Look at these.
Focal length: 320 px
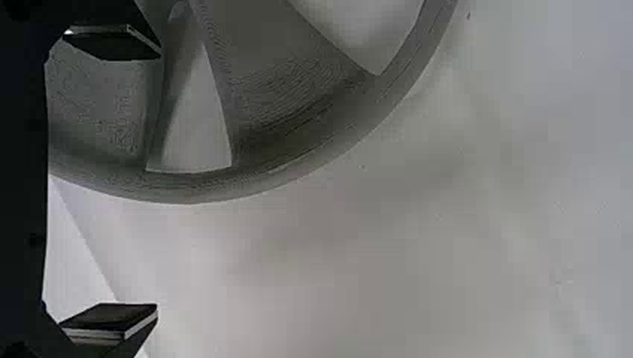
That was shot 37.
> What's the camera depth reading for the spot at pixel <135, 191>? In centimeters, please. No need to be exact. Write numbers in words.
sixteen centimetres
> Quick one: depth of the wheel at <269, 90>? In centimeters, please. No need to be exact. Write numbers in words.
seventeen centimetres
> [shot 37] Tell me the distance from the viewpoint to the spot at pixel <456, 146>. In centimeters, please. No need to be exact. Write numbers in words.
nineteen centimetres
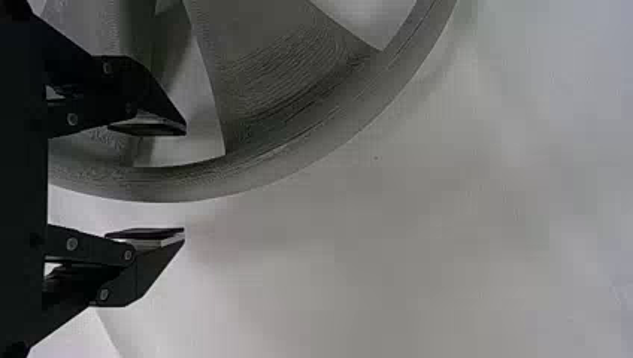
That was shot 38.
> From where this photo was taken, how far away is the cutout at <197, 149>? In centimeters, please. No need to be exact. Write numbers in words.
seventeen centimetres
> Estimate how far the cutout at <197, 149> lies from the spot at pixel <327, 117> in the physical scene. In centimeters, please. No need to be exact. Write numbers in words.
eight centimetres
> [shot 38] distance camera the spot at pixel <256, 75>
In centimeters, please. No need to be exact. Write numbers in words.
sixteen centimetres
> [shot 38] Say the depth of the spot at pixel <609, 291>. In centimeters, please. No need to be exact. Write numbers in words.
sixteen centimetres
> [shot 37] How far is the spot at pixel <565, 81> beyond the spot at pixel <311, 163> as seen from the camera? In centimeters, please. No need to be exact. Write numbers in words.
three centimetres
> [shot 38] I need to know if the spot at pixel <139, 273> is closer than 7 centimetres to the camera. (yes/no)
no
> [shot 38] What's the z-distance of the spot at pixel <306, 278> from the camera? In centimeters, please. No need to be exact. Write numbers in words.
seventeen centimetres
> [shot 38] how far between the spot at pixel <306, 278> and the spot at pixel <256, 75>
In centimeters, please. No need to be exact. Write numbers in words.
eleven centimetres
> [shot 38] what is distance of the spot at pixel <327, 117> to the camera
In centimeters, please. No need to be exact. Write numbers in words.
thirteen centimetres
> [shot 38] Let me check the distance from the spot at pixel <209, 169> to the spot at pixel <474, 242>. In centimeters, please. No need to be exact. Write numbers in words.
thirteen centimetres
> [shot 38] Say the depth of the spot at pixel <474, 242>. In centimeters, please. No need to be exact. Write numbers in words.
sixteen centimetres
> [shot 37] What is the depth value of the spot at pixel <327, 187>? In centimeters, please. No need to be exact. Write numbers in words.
nineteen centimetres
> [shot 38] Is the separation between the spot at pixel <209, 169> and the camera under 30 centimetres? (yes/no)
yes
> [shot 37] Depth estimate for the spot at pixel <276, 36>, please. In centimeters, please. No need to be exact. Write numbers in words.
seventeen centimetres
